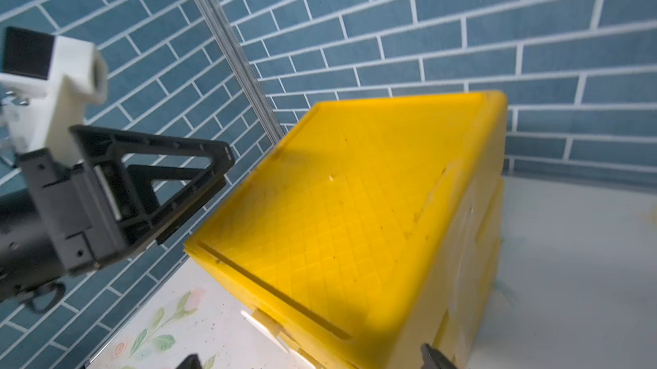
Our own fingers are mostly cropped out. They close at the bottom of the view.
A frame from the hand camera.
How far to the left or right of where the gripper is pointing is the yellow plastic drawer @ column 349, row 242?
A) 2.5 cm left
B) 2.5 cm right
B

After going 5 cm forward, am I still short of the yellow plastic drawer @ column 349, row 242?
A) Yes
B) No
A

